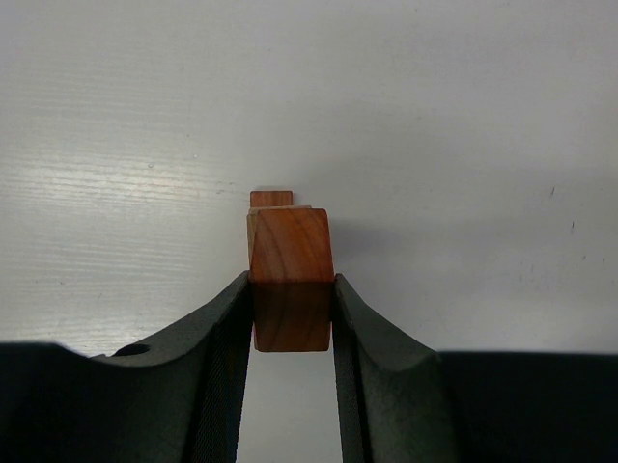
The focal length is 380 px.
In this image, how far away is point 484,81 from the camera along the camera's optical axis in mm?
304

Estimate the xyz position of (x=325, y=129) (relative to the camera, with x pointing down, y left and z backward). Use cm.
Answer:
(-7.9, -1.4, -28.6)

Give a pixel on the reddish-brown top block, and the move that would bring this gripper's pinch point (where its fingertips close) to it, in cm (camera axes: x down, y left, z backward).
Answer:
(290, 270), offset (-0.4, 0.0, 1.0)

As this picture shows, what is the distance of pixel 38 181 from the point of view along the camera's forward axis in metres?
0.258

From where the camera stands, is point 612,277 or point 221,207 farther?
point 612,277

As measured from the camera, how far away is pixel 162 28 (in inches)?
10.50

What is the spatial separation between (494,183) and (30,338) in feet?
1.209

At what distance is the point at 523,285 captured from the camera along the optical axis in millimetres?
315

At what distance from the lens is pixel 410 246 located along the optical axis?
29.9cm

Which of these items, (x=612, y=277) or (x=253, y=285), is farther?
(x=612, y=277)

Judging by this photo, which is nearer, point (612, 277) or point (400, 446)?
point (400, 446)

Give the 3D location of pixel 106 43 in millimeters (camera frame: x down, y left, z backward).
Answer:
(-133, 141, -261)

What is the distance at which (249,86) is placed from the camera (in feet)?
0.909

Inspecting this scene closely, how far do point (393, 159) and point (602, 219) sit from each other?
7.71 inches

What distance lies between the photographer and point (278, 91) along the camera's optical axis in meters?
0.280

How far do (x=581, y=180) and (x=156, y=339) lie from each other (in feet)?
1.194

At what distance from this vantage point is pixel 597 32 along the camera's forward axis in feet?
1.038

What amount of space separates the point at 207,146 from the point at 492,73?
0.235 meters
